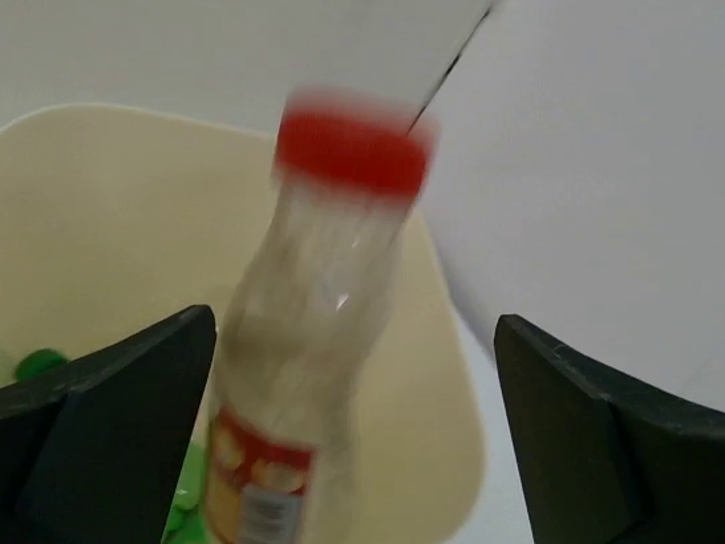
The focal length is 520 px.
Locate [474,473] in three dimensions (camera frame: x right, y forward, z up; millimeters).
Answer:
(47, 217, -84)

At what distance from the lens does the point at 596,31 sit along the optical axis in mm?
483

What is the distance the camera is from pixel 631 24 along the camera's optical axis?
0.458 metres

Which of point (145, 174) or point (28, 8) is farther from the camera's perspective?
point (28, 8)

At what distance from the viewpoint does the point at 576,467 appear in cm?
9.1

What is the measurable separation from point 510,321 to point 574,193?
0.447 metres

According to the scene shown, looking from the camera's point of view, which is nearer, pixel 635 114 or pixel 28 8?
pixel 28 8

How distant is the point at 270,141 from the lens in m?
0.273

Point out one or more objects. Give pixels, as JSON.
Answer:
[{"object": "short clear red-capped bottle", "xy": [314, 340]}, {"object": "green bottle", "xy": [35, 364]}]

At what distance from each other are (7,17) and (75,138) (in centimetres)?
16.4

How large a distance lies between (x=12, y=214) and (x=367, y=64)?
406mm

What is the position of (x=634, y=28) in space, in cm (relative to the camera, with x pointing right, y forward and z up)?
(24.5, 45.8, 22.0)

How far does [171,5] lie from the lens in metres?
0.369

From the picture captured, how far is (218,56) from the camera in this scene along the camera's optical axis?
429 millimetres

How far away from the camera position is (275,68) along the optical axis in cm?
47.4

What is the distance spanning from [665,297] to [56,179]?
0.496 meters

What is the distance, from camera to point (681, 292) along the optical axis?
47.1cm
